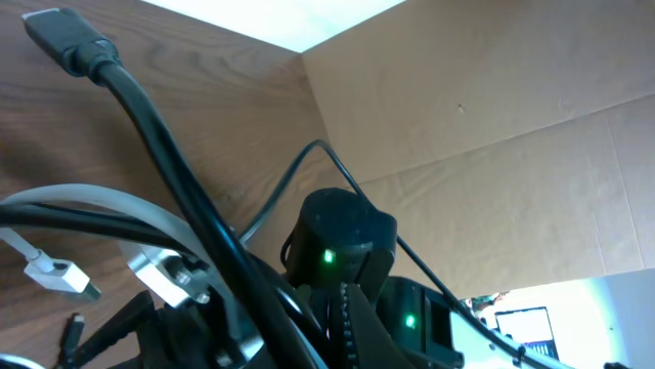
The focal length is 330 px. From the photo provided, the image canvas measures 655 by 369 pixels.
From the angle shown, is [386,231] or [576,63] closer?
[386,231]

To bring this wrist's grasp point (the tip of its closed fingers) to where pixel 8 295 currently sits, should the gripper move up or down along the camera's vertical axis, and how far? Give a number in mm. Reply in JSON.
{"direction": "down", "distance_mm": 54}

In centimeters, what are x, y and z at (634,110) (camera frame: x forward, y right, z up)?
(73.3, 67.6, 16.6)

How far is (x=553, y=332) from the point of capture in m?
2.43

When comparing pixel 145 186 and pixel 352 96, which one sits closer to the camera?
pixel 145 186

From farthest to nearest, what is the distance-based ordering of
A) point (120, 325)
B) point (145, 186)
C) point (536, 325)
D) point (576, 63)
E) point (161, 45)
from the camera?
point (536, 325), point (576, 63), point (161, 45), point (145, 186), point (120, 325)

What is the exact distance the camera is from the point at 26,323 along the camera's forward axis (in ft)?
0.88

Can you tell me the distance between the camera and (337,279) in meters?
0.22

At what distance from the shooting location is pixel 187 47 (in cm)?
53.2

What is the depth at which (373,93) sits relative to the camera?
0.91 m

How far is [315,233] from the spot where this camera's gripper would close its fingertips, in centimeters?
11.4

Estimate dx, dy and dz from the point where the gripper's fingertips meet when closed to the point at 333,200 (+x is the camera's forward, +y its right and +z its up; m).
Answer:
(0.143, 0.003, 0.023)

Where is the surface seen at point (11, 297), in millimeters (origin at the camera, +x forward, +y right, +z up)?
(264, -255, -90)

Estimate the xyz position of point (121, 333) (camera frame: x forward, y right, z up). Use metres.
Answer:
(0.213, -0.135, -0.096)

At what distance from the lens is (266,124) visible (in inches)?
27.03

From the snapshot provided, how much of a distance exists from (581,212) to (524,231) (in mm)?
135

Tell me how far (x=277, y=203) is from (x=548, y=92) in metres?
0.68

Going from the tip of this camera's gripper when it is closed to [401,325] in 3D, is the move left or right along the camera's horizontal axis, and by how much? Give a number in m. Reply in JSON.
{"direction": "right", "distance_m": 0.057}

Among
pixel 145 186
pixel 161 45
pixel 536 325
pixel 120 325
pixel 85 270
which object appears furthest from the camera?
pixel 536 325

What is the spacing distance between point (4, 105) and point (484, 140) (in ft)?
2.89

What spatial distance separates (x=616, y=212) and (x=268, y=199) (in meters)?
0.82

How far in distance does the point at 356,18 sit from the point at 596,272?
0.88 m

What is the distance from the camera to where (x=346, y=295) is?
8.5 cm

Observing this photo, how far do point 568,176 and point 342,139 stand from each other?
582mm

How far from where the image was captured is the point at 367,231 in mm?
224

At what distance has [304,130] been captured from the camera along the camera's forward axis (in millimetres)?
844

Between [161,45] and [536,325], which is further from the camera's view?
[536,325]
